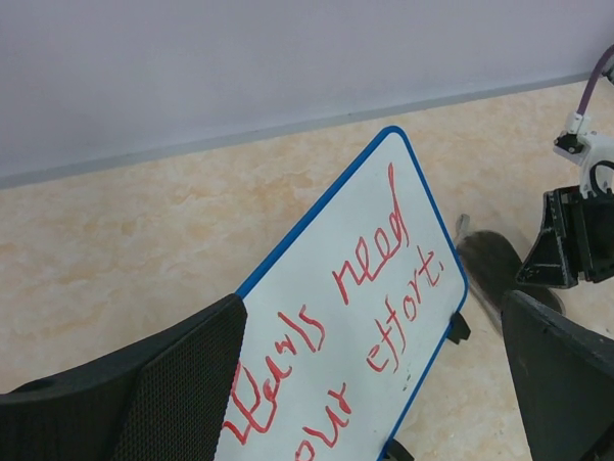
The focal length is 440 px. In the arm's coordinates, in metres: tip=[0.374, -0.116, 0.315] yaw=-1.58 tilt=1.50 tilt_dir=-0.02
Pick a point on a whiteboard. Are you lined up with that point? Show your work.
Whiteboard: pixel (355, 291)
Spot straight below the gripper: (325, 444)
Gap right in the image ≈ 0.013 m
Gap up in the image ≈ 0.098 m
Image right, in the arm's axes = (cos(yaw), sin(yaw)) = (cos(-1.58), sin(-1.58)) = (-0.009, -1.000)
Image up, in the arm's axes = (-sin(yaw), cos(yaw)) = (1.000, -0.009)
Move = gap right · image right + gap up · image up = 0.013 · (-0.009, -1.000) + 0.098 · (1.000, -0.009) = (0.098, -0.014) m
Goal = tip + move = (0.374, -0.116) + (0.098, -0.014) = (0.472, -0.130) m
Distance to move = √(0.098² + (-0.014)²) = 0.099 m
Lined up (within 0.02 m)? 0.099 ≥ 0.02, so no
